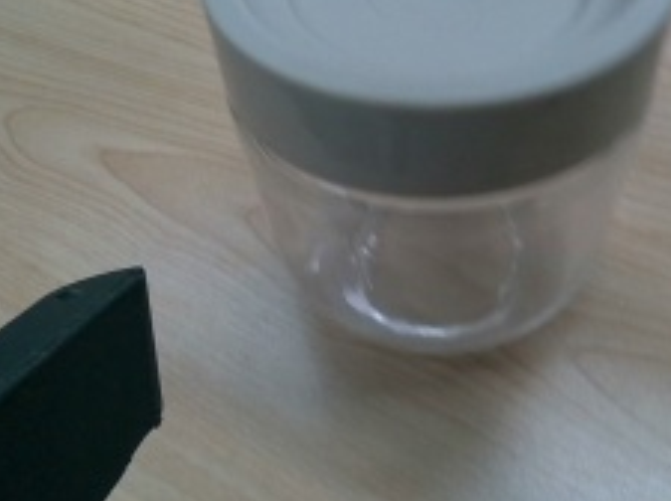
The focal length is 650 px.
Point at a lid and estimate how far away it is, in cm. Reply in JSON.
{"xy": [487, 93], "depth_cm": 8.4}
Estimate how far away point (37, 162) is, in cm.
20.4
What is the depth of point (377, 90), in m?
0.085
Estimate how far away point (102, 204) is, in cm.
19.3
